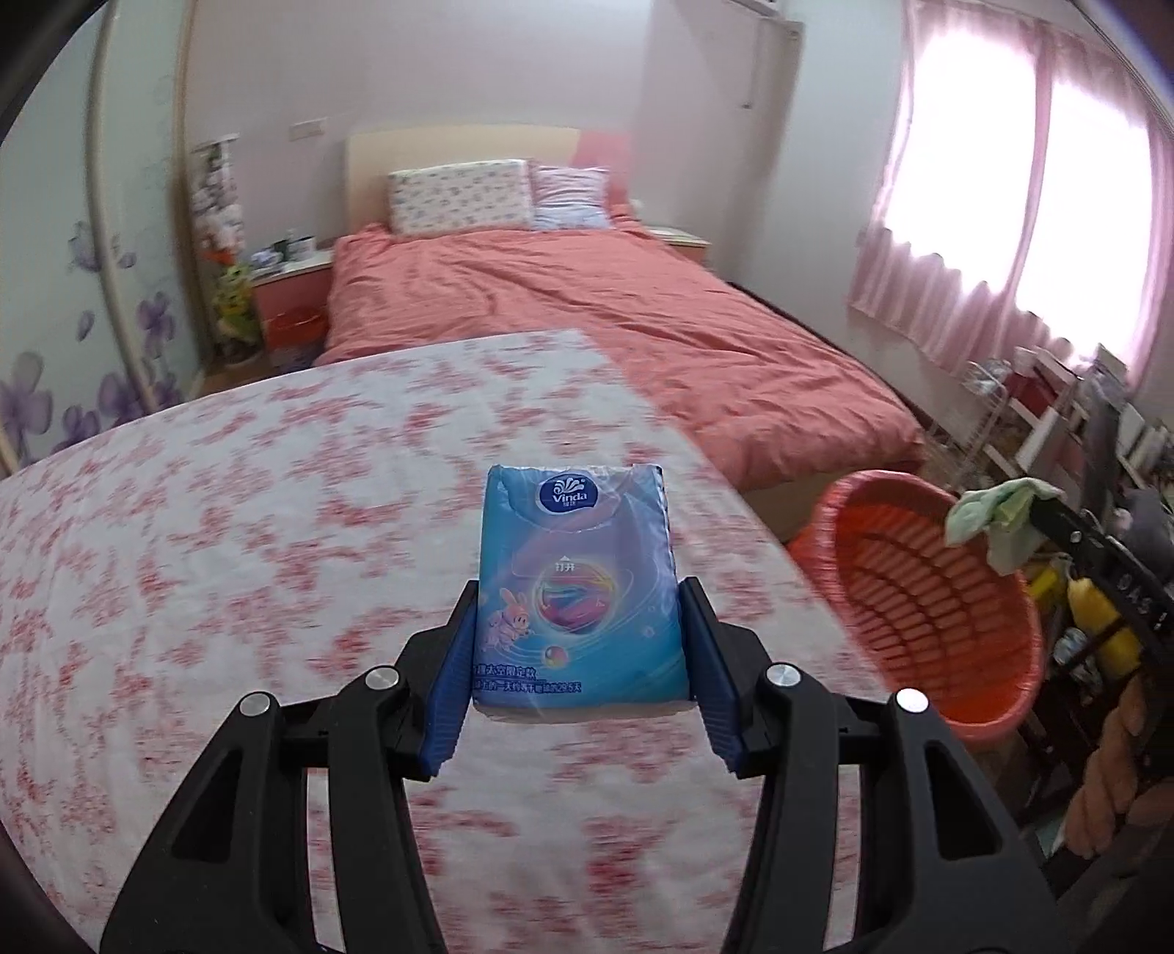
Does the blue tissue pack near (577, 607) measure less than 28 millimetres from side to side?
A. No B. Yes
A. No

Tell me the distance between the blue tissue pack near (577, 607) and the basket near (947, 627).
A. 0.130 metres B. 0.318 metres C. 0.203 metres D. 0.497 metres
D. 0.497 metres

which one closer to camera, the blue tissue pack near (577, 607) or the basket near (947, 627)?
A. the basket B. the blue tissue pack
B. the blue tissue pack

